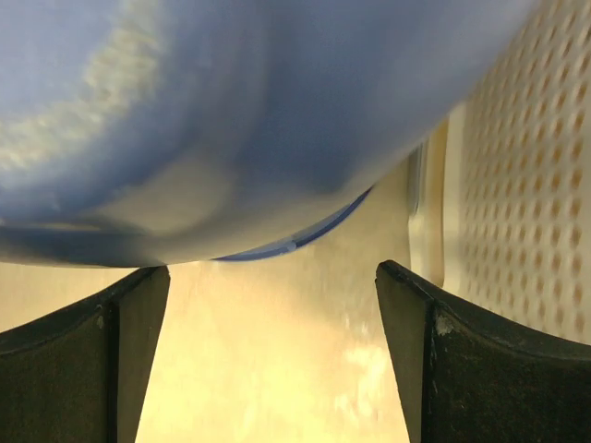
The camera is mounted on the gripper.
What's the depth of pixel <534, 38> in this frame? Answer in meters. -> Approx. 0.18 m
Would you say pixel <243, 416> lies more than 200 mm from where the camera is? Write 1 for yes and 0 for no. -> 1
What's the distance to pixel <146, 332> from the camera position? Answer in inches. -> Approx. 5 in
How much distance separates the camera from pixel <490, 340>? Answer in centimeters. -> Approx. 8 cm
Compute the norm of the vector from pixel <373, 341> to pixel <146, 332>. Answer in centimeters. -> Approx. 21 cm
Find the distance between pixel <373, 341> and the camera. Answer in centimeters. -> Approx. 30 cm
